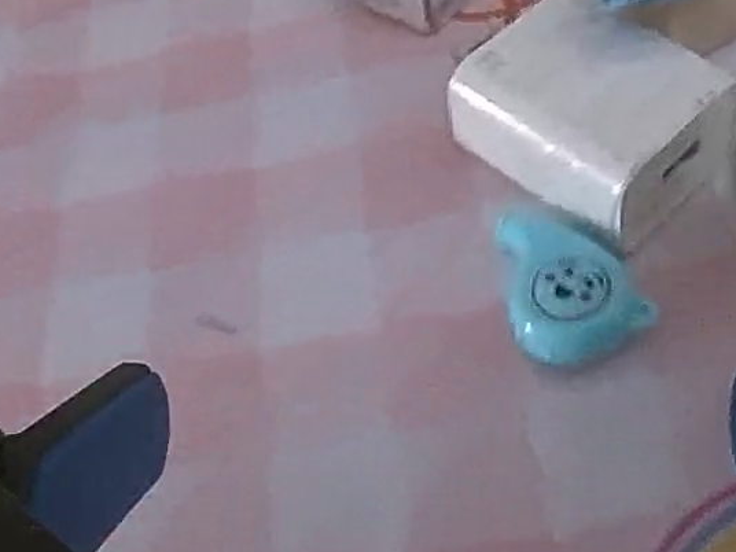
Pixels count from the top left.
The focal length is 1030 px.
Query: Which horizontal direction should the blue toy be moved so that it is in the centre of the image, not off to one side?
Result: left
Query: Is the 50 mm finger gap too small to fit the blue toy? True or false?
Result: False
